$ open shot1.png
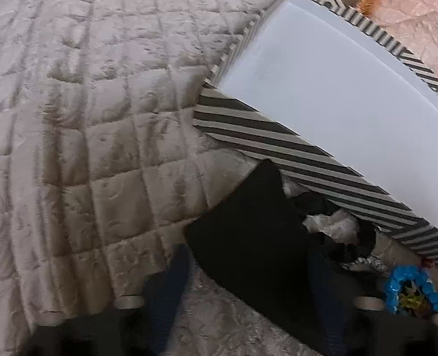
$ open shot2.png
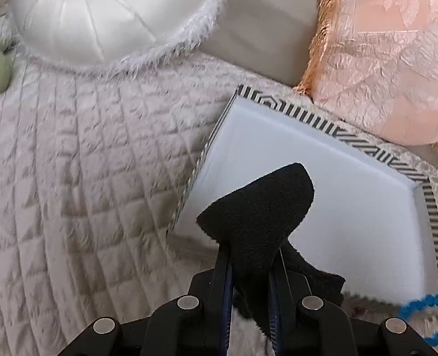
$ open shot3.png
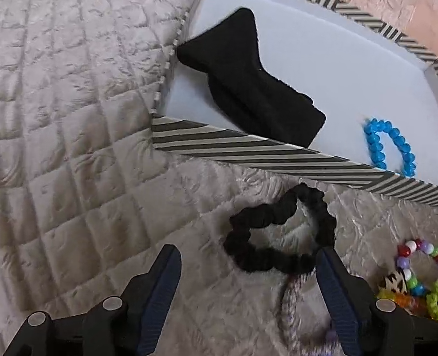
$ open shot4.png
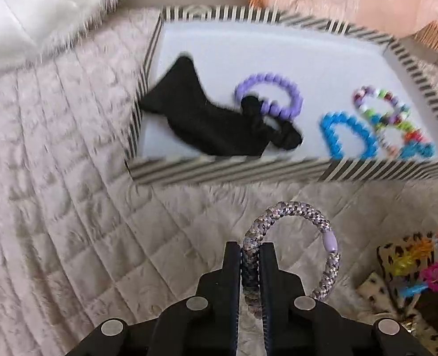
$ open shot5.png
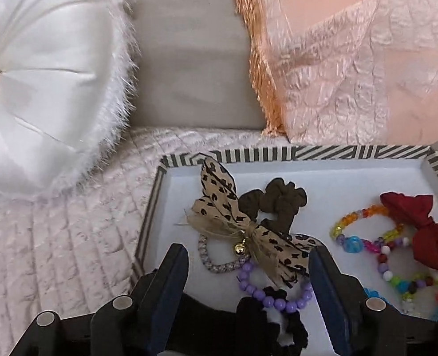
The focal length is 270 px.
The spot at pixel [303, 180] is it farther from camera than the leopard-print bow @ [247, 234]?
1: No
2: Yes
2
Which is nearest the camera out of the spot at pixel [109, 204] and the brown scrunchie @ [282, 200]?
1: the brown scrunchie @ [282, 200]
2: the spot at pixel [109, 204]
1
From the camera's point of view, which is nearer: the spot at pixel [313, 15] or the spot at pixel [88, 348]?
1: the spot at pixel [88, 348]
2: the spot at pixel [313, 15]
1
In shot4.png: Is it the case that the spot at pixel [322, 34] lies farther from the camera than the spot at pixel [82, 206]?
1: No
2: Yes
2
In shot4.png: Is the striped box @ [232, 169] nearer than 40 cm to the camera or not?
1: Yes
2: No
1
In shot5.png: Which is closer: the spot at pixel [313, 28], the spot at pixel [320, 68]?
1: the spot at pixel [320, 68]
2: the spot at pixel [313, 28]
2
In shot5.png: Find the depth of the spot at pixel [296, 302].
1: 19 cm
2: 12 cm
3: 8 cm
1
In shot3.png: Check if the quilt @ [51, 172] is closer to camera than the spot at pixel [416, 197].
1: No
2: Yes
2
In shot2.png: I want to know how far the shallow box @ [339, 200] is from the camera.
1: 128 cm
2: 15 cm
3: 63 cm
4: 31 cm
4
